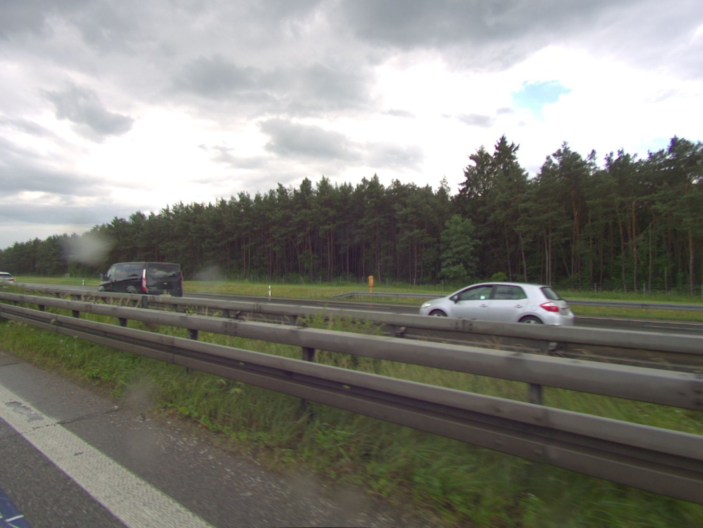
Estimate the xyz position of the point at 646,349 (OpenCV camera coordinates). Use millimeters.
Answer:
(2987, 843, 4643)

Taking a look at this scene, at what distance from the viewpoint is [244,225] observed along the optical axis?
69592 mm

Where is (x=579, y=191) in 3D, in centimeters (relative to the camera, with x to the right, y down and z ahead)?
(2319, -715, 4610)

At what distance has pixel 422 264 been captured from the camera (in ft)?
179

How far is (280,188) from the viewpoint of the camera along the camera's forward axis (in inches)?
2670

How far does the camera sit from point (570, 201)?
48.4 metres

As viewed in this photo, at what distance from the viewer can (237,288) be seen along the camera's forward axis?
27.3 ft

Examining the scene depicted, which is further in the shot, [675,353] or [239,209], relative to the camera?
[239,209]

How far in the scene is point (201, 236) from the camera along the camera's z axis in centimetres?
7682

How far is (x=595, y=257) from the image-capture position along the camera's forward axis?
4179 cm

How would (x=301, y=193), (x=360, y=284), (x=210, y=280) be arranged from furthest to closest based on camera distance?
(x=301, y=193)
(x=360, y=284)
(x=210, y=280)

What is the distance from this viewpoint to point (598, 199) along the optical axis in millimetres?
41480

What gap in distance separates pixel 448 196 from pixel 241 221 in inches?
1331

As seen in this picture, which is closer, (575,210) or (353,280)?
(575,210)

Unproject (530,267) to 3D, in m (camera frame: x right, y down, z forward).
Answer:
(20.09, 0.39, 50.66)

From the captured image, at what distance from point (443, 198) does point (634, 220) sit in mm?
26193

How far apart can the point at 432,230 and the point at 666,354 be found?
53126 millimetres

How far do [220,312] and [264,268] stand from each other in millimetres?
70738

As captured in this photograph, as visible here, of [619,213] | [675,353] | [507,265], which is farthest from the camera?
[507,265]

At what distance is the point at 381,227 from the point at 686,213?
2912 cm

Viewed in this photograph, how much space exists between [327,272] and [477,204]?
23.2 metres

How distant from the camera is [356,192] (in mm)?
59234

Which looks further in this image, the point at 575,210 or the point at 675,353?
the point at 575,210
